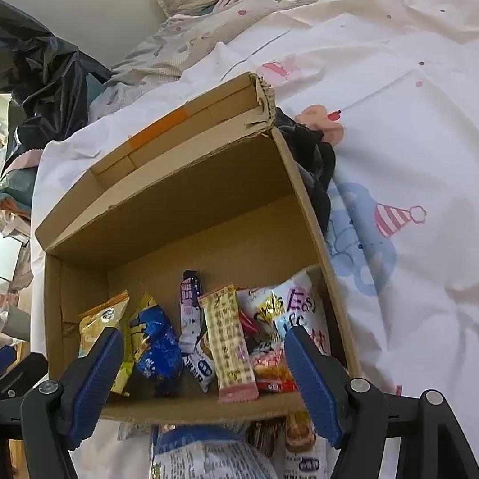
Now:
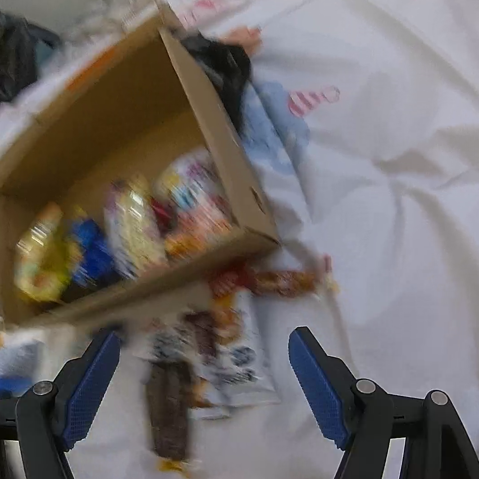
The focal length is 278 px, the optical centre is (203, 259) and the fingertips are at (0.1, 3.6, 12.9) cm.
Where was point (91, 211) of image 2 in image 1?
[160, 298]
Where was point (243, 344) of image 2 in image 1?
[311, 455]
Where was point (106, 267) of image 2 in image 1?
[174, 362]
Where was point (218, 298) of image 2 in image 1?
[293, 413]
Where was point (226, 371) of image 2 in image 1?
[292, 474]
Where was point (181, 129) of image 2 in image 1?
[262, 225]
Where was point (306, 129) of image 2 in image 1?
[393, 253]
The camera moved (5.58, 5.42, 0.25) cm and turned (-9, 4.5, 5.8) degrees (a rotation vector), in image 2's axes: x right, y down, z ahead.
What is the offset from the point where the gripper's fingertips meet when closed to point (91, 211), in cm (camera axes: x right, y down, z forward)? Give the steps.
Match in image 1: (160, 298)
Lens distortion: too large to triangulate
Depth by eye ≈ 31.4 cm
Right of the camera ≈ -13.5 cm
Down from the camera ≈ -5.8 cm
Offset = (right, down, depth) - fingertips = (-13.5, -5.8, 31.4) - (0.1, 3.6, 12.9) = (-13.6, -9.4, 18.5) cm
If I closed now, would that point be between the fingertips? no
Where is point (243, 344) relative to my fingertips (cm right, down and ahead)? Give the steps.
Match in image 1: (311, 455)
Lens distortion: too large to triangulate
Depth by eye ≈ 18.4 cm
Right of the camera ≈ 2.7 cm
Down from the camera ≈ 5.9 cm
Offset = (right, down, depth) - fingertips = (2.7, 5.9, 18.4) - (0.1, 3.6, 12.9) = (2.6, 2.3, 5.5) cm
If I closed now, would that point be between the fingertips? no
